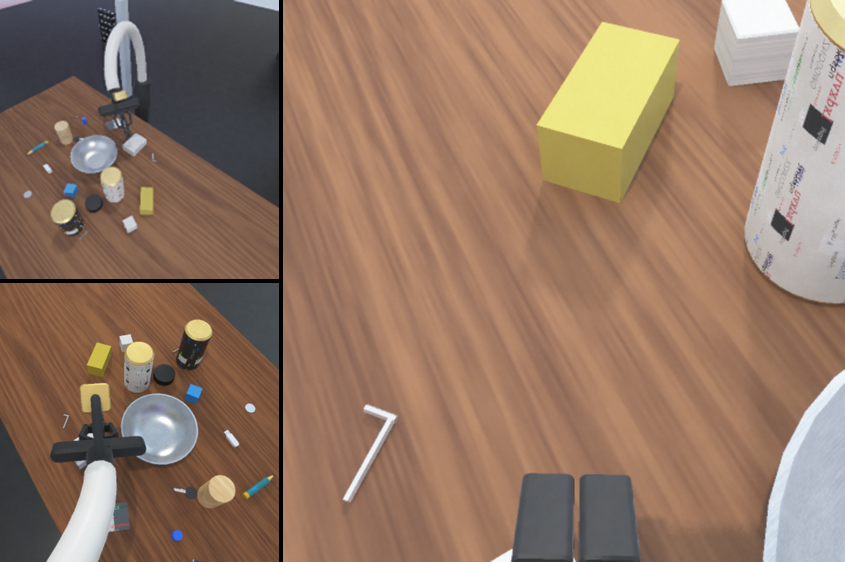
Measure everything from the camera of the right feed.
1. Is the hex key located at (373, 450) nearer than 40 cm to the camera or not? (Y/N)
Y
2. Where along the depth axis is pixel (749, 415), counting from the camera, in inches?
About 10.1 in
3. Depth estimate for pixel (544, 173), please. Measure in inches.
About 12.6 in
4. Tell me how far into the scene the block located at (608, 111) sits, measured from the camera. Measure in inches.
About 11.7 in
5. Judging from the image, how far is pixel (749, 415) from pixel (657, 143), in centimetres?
About 14.5 cm
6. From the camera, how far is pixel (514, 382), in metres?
About 0.268 m
